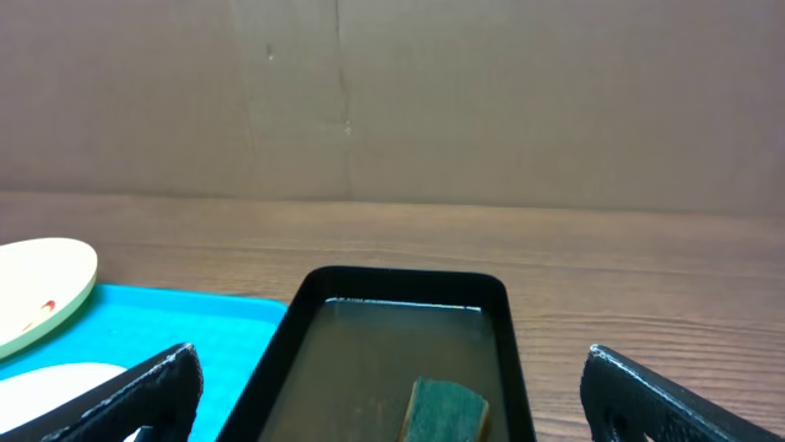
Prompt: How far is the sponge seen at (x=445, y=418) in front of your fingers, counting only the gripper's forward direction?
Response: It's 10.2 cm.

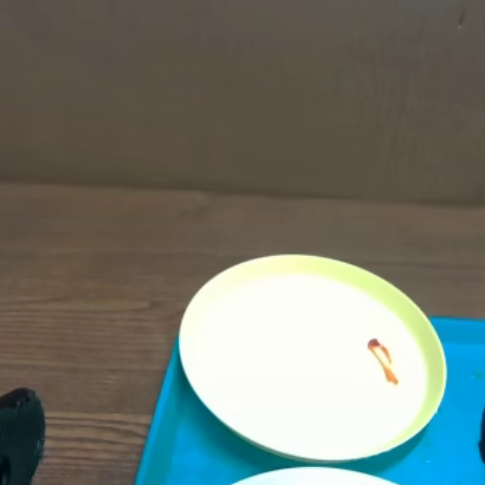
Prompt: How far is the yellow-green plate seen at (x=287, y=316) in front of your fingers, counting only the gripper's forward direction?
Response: It's 23.1 cm.

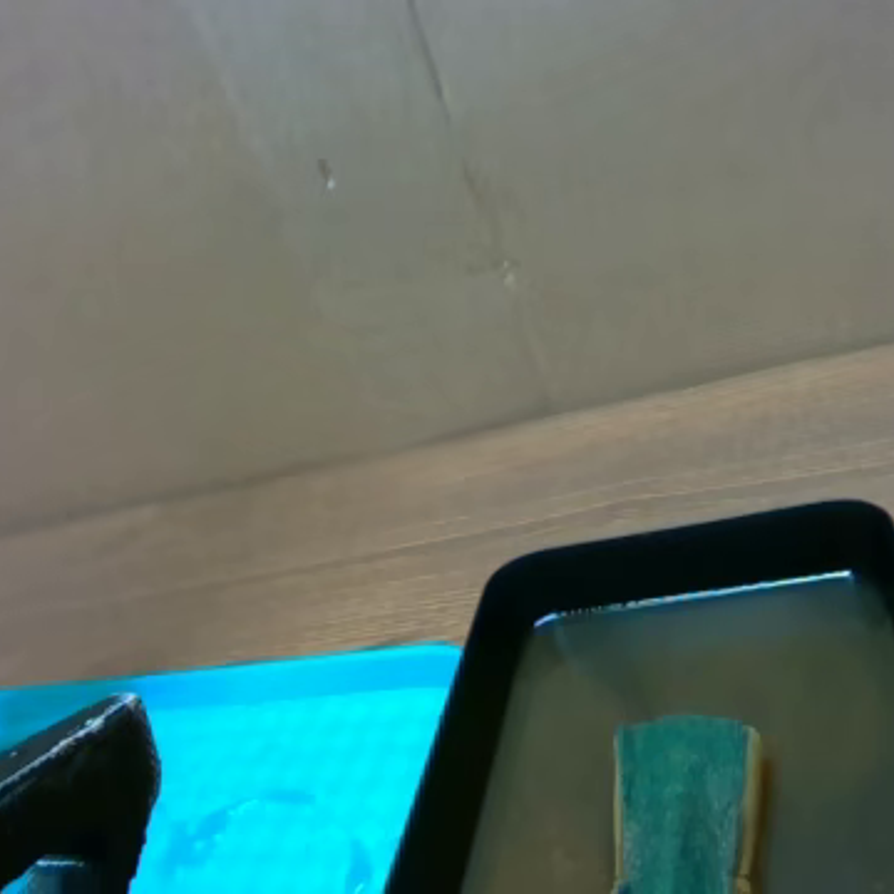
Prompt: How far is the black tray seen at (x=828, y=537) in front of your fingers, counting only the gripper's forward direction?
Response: It's 24.3 cm.

